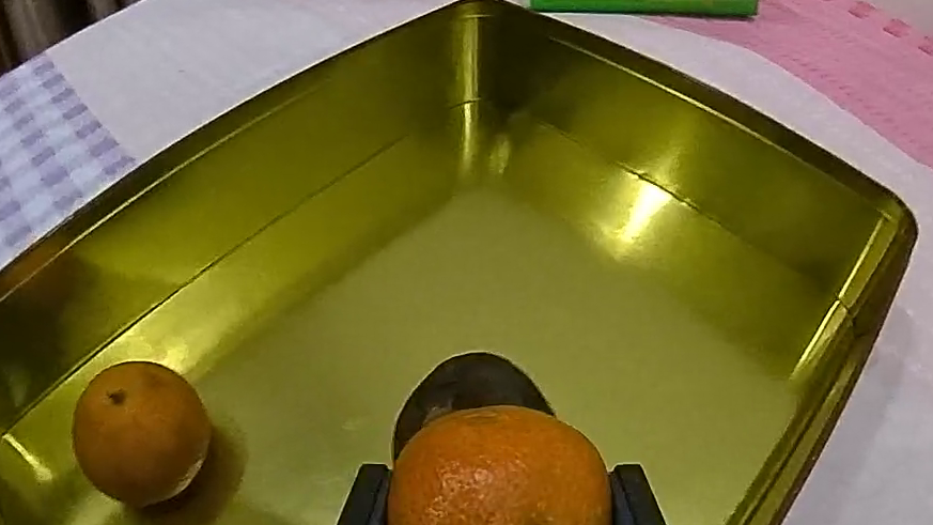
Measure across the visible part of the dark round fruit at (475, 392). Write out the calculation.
True size ~ 3.2 cm
Edges: (399, 414), (528, 377)
Size in the image = sqrt((528 - 399)**2 + (414 - 377)**2) = 134 px
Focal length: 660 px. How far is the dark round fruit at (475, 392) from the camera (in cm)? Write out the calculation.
Depth = focal length * true size / size in the image = 660 * 3.2 / 134 = 15.8 cm
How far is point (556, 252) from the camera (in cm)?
20.8
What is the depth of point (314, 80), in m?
0.191
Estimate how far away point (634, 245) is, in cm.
21.1
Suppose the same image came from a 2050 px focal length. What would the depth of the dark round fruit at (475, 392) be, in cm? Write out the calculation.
Depth = focal length * true size / size in the image = 2050 * 3.2 / 134 = 49.0 cm
